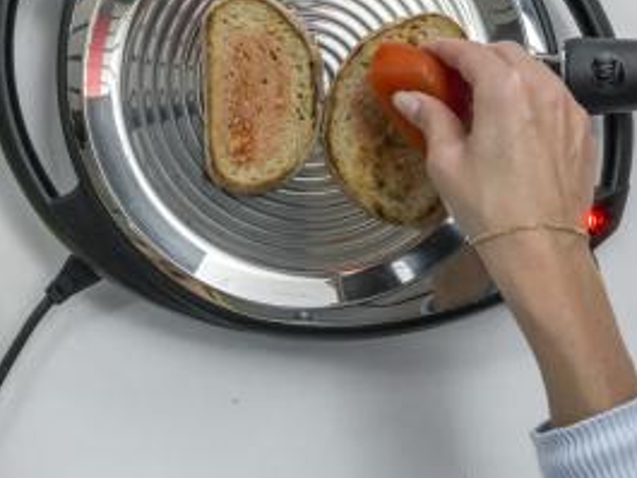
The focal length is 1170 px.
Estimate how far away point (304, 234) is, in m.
0.756
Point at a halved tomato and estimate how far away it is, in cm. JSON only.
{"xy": [414, 78], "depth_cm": 64.8}
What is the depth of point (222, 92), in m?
0.726
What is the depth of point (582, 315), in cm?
61.3
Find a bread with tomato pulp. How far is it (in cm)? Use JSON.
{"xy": [378, 135], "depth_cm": 70.9}
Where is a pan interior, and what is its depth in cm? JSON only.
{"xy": [340, 1], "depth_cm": 76.2}
